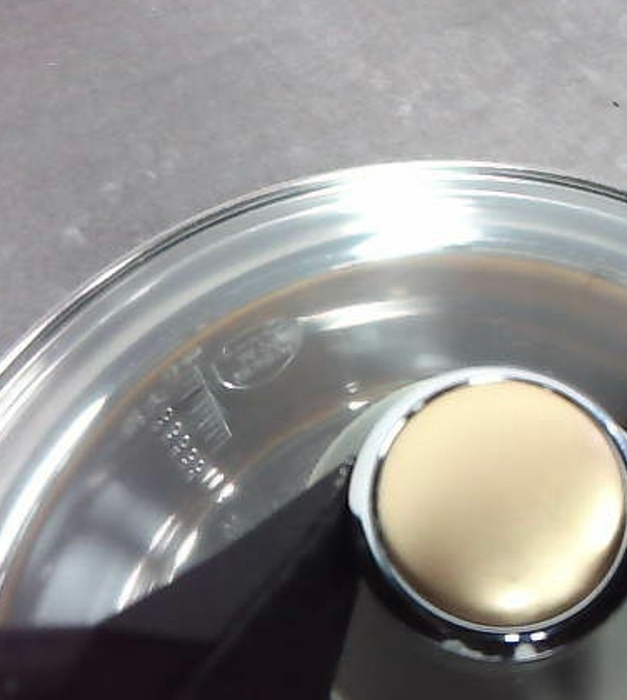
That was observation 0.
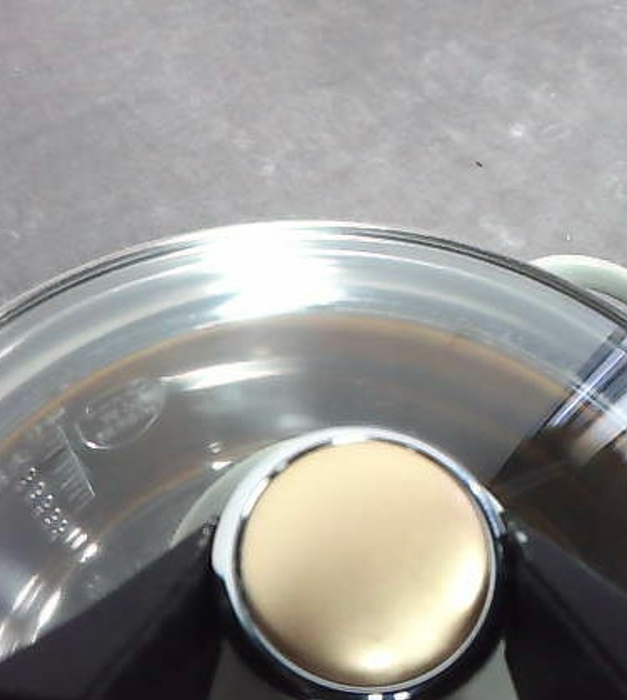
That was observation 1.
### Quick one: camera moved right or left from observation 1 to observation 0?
left

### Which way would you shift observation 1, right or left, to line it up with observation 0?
right

